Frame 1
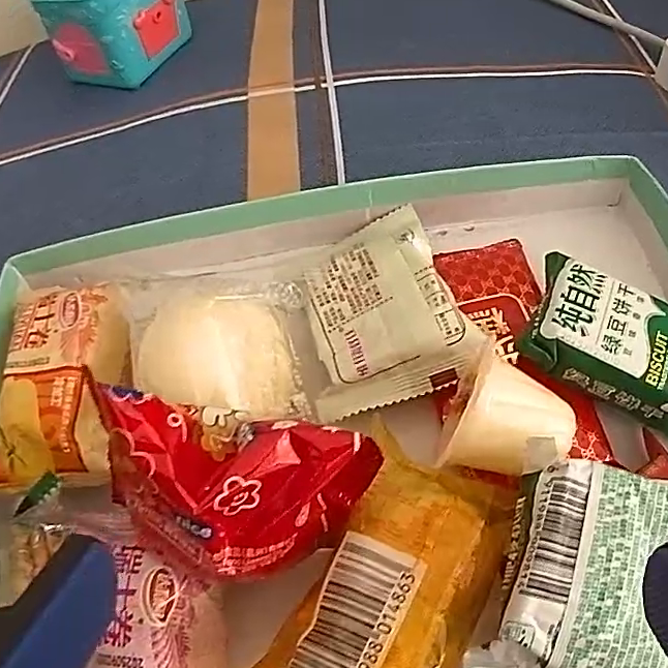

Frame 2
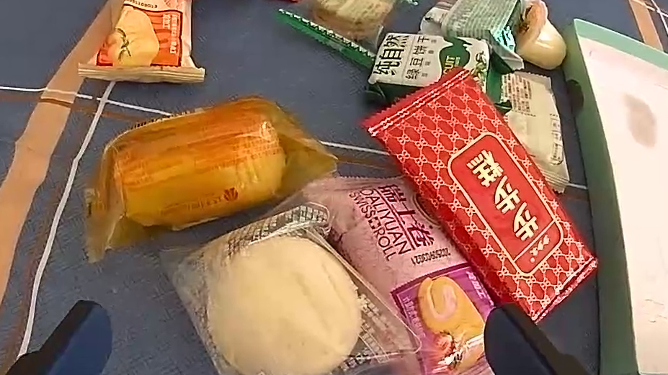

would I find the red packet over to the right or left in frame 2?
Right

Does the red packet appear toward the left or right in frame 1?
Left

